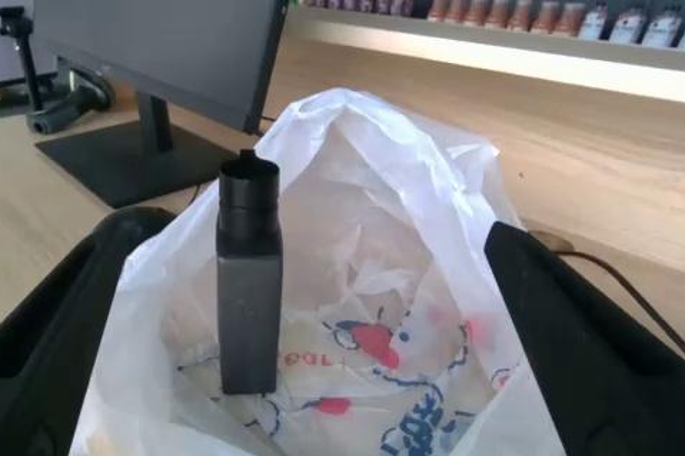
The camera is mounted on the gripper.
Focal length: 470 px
**Question:** how wide would u say the dark bottle is
A rough figure will do.
**Answer:** 3 cm.

**Question:** How long is the dark bottle please? A rough figure will do.
**Answer:** 13 cm.

